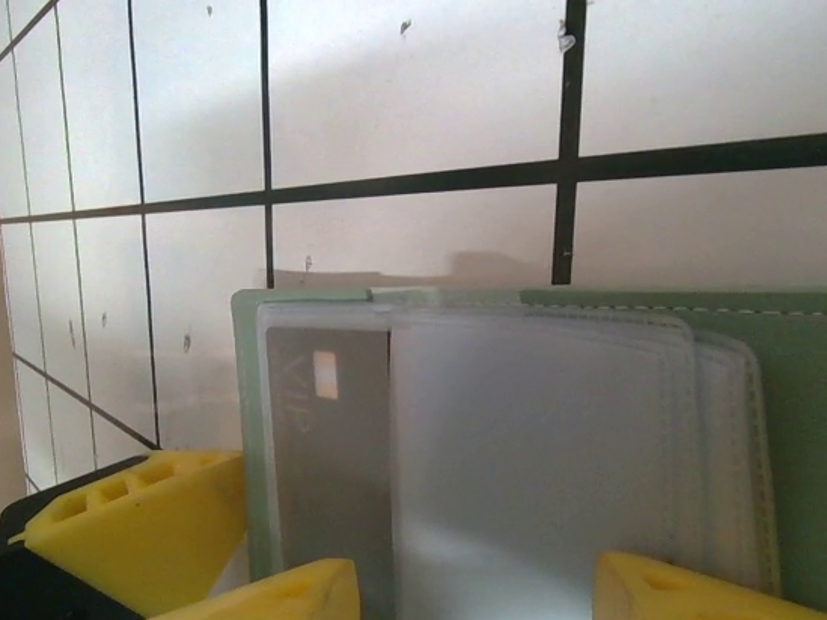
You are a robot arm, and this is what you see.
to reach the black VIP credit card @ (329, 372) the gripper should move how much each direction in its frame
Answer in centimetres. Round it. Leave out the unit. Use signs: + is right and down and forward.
(-3, -1, +5)
